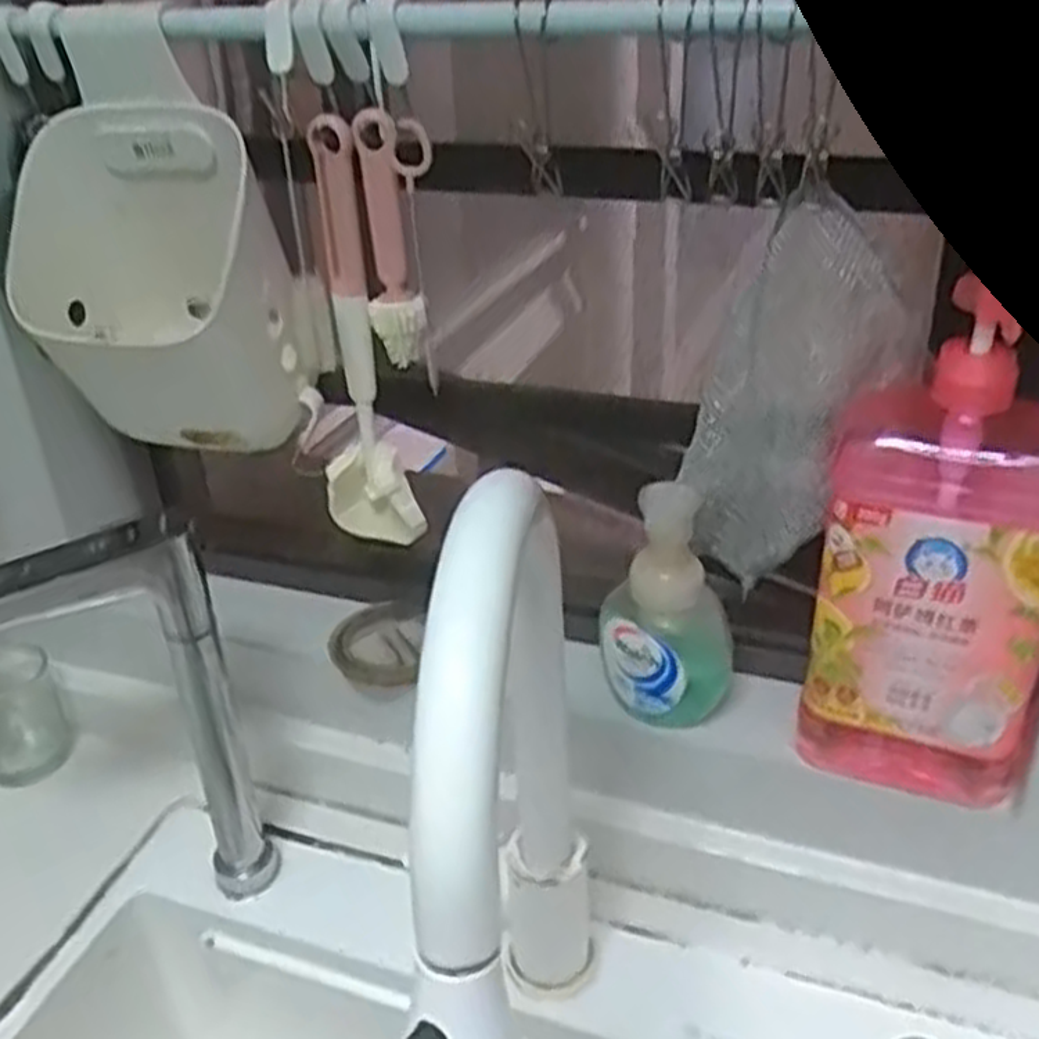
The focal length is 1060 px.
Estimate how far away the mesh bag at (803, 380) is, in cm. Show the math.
Opposite edges: (868, 235), (709, 557)
True size parallel to the image plane ≈ 18.7 cm
Apparent size = √((868 − 709)² + (557 − 235)²) = 359 px
Distance = focal length × true size ÷ apparent size = 1060 × 18.7 ÷ 359 = 55.2 cm
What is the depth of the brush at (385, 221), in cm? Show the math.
Opposite edges: (365, 109), (406, 369)
True size parallel to the image plane ≈ 14.4 cm
Apparent size = √((406 − 365)² + (369 − 109)²) = 263 px
Distance = focal length × true size ÷ apparent size = 1060 × 14.4 ÷ 263 = 58.0 cm
